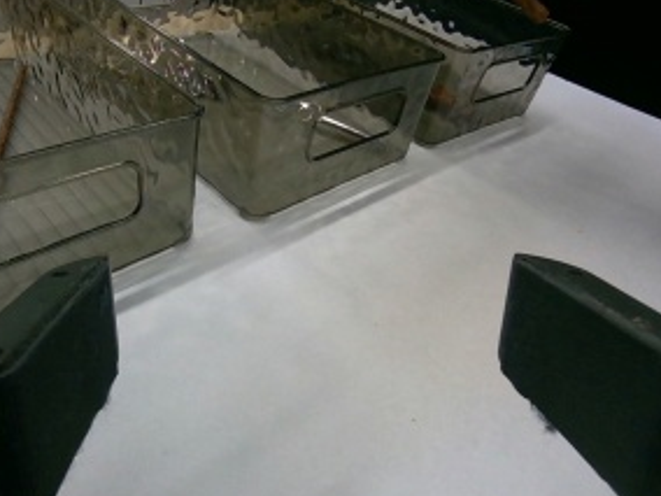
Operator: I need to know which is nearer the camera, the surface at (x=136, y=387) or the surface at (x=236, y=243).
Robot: surface at (x=136, y=387)
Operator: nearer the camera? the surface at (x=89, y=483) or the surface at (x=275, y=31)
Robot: surface at (x=89, y=483)
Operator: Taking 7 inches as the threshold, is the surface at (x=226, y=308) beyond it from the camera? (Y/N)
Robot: Y.
